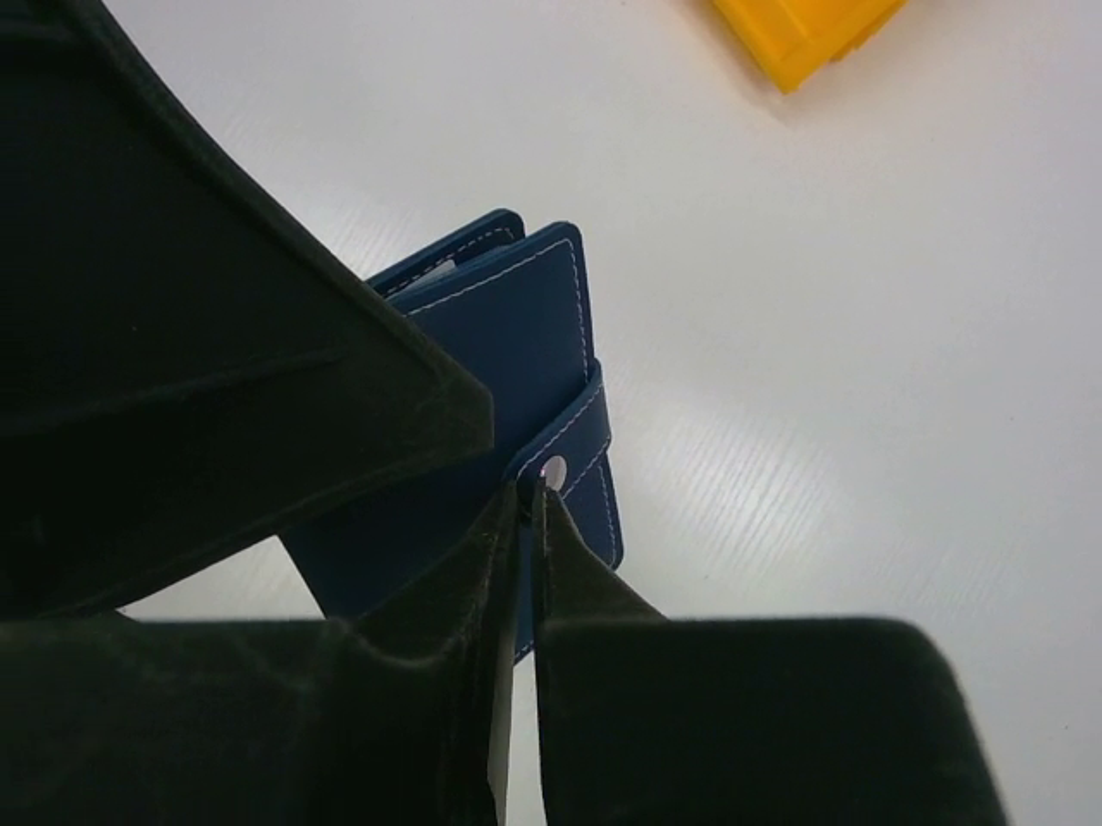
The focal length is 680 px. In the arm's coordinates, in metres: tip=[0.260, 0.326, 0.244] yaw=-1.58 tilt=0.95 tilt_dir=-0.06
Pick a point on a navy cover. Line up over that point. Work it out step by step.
Navy cover: pixel (517, 346)
Where the gripper would land: (515, 484)
Offset right in the picture ~ -0.002 m
Offset up in the picture ~ 0.033 m
Picture right, in the arm's axes = (cos(yaw), sin(yaw)) = (cos(-1.58), sin(-1.58)) = (-0.009, -1.000)
Picture up, in the arm's axes = (-sin(yaw), cos(yaw)) = (1.000, -0.009)
Move = offset right * picture right + offset up * picture up = -0.002 * (-0.009, -1.000) + 0.033 * (1.000, -0.009) = (0.033, 0.002) m
Target = tip + move = (0.260, 0.326) + (0.033, 0.002) = (0.293, 0.328) m
Distance to move = sqrt(0.033**2 + 0.002**2) = 0.033 m
Lined up already (within 0.02 m)? 0.033 >= 0.02, so no
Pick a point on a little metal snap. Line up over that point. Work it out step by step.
Little metal snap: pixel (553, 467)
Where the gripper would land: (515, 484)
Offset right in the picture ~ 0.006 m
Offset up in the picture ~ 0.009 m
Picture right, in the arm's axes = (cos(yaw), sin(yaw)) = (cos(-1.58), sin(-1.58)) = (-0.009, -1.000)
Picture up, in the arm's axes = (-sin(yaw), cos(yaw)) = (1.000, -0.009)
Move = offset right * picture right + offset up * picture up = 0.006 * (-0.009, -1.000) + 0.009 * (1.000, -0.009) = (0.009, -0.006) m
Target = tip + move = (0.260, 0.326) + (0.009, -0.006) = (0.269, 0.320) m
Distance to move = sqrt(0.009**2 + (-0.006)**2) = 0.011 m
Lined up already (within 0.02 m)? 0.011 < 0.02, so yes
